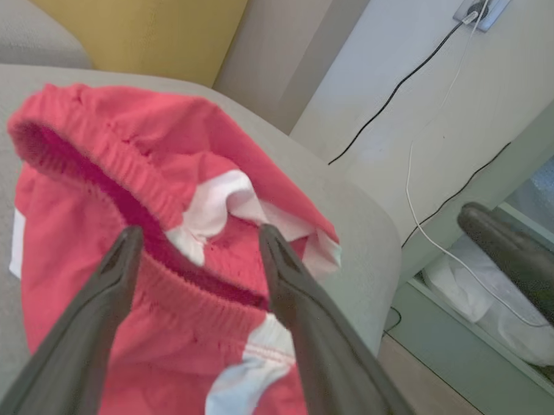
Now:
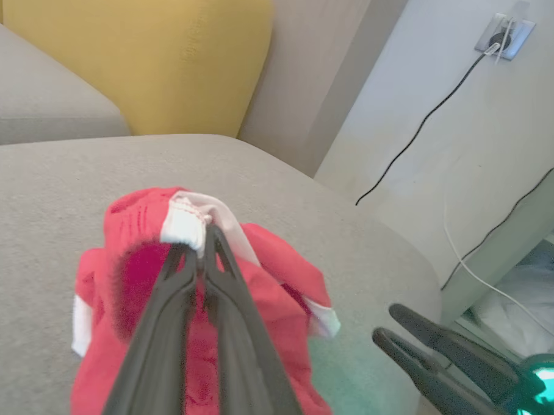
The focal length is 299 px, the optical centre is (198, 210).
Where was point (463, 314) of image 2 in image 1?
[415, 276]
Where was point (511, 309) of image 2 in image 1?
[459, 273]
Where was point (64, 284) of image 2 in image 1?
[1, 203]
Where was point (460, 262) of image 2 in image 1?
[418, 226]
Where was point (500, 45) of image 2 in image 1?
[477, 14]
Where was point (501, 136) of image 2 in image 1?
[468, 108]
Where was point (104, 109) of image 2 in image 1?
[65, 44]
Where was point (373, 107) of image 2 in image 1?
[350, 71]
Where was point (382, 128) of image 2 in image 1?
[356, 93]
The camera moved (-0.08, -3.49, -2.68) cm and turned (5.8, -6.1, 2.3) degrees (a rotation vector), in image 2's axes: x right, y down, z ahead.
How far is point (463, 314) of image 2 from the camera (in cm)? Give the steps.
In image 1: (415, 276)
Lens distortion: too large to triangulate
Estimated depth: about 73.1 cm
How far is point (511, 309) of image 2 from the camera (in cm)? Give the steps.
In image 1: (459, 273)
Lens distortion: too large to triangulate
Estimated depth: about 67.8 cm
